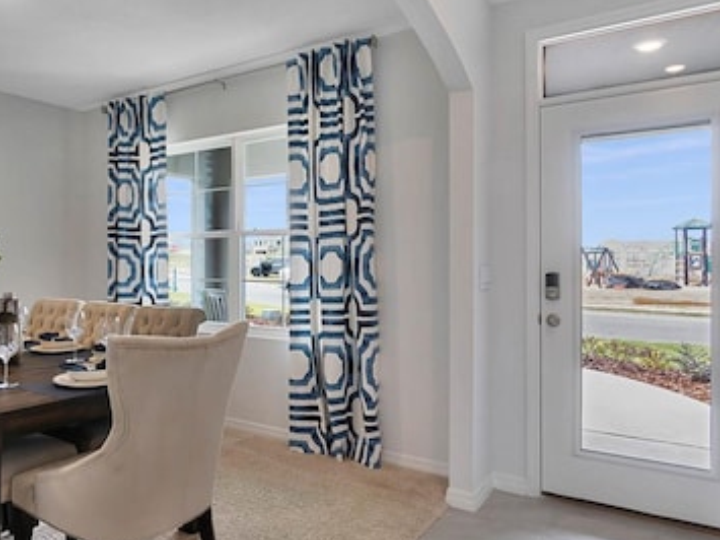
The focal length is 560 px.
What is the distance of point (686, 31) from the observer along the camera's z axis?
8.70 feet

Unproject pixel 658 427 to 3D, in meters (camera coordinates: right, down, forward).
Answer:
(1.32, 0.71, 2.70)

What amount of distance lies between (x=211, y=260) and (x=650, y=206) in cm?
281

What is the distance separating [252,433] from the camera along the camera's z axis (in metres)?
3.80

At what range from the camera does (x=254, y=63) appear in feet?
12.0

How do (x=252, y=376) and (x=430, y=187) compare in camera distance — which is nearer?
(x=430, y=187)

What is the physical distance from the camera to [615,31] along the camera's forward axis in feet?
9.09

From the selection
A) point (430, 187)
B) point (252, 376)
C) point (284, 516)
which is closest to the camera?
point (284, 516)

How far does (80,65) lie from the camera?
3.60 metres

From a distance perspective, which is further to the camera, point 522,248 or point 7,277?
point 7,277

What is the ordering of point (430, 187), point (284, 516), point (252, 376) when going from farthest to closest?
1. point (252, 376)
2. point (430, 187)
3. point (284, 516)

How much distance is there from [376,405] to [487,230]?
1166 mm

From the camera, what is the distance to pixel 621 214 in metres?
2.74

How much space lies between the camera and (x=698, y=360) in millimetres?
2636

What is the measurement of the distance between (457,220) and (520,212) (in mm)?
350

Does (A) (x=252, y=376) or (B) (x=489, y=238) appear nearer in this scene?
(B) (x=489, y=238)

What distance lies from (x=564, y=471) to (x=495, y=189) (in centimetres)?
142

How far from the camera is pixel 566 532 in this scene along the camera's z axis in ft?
8.34

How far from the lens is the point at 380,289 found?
337 centimetres

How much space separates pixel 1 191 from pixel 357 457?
130 inches

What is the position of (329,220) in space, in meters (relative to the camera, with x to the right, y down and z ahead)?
(-0.19, -0.29, 3.33)

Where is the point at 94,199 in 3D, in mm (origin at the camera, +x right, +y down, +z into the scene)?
(-2265, -596, 4584)

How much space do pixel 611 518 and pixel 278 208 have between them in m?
2.53
